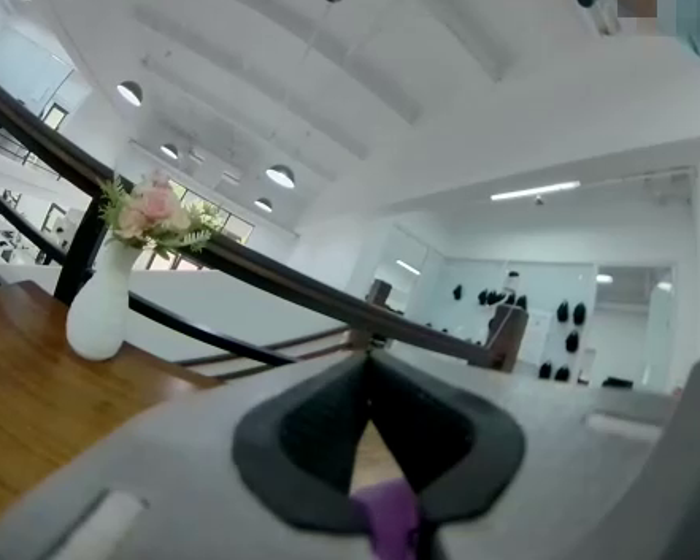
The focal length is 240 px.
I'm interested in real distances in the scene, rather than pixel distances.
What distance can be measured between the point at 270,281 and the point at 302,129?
4723 millimetres

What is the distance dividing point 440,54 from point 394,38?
65.0cm

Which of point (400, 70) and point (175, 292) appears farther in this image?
point (400, 70)

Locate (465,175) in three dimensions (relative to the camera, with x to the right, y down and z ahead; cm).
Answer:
(122.5, -107.0, 218.9)

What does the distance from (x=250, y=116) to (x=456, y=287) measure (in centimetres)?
558.2

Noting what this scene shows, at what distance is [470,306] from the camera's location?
4161 millimetres

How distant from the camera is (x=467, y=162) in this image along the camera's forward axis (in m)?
2.208

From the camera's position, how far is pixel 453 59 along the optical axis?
2.101m

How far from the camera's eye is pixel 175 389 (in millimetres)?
427

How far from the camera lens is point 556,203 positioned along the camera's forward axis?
3108 millimetres

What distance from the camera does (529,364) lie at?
2.972 metres

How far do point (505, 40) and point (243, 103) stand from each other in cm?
468.1

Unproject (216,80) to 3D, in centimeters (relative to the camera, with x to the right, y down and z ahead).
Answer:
(-268.8, -375.7, 331.6)

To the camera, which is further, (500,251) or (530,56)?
(500,251)

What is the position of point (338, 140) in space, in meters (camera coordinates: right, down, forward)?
(-0.235, -2.700, 4.134)

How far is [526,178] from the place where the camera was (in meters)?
1.674

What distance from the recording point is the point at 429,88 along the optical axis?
8.895 feet

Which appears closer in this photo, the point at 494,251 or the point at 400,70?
the point at 400,70

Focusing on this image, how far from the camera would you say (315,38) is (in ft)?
7.880

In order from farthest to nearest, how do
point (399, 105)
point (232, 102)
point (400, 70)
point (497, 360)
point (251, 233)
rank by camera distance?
point (251, 233)
point (232, 102)
point (399, 105)
point (400, 70)
point (497, 360)

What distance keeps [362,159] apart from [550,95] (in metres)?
3.631

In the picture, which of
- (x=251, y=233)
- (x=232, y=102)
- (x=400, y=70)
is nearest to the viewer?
(x=400, y=70)

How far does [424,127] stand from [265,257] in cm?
368.9
